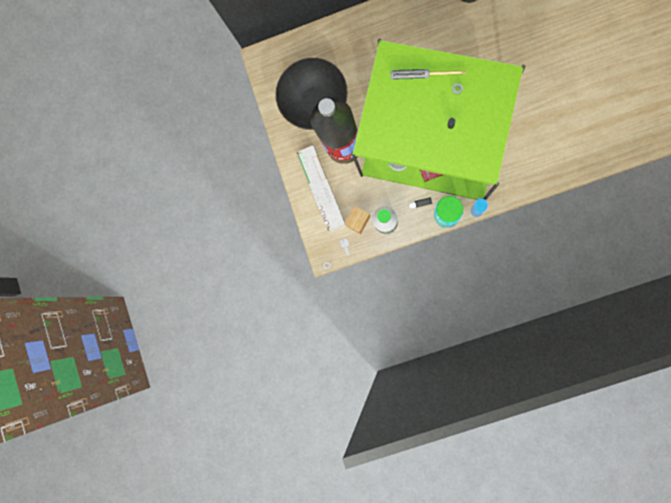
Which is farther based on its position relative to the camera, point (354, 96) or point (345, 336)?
point (345, 336)

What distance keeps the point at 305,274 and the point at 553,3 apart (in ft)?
4.296

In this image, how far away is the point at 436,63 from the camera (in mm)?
1188

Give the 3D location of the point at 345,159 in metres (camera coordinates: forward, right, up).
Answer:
(1.383, 0.024, 0.216)

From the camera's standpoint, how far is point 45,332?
1822mm

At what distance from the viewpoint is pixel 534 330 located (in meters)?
1.882

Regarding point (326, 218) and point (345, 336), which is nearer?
point (326, 218)

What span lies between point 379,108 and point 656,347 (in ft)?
2.317

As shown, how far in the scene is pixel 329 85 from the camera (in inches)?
56.57

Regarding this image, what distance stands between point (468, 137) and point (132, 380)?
1647 millimetres

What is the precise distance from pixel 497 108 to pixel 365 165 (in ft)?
1.168

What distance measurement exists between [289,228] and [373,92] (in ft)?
3.886

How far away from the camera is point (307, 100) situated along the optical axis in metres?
1.446

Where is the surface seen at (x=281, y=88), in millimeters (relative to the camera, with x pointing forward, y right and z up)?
(1420, -130, 394)

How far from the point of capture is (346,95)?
137.8cm

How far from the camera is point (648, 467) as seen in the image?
82.90 inches

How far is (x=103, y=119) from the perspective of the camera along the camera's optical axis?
2.462 m

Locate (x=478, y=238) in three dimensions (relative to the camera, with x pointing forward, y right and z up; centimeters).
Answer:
(223.7, 54.8, 5.0)

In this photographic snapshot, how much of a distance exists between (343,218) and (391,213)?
0.164m

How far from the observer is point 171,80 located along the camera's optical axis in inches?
95.93

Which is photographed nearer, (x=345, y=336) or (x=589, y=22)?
(x=589, y=22)
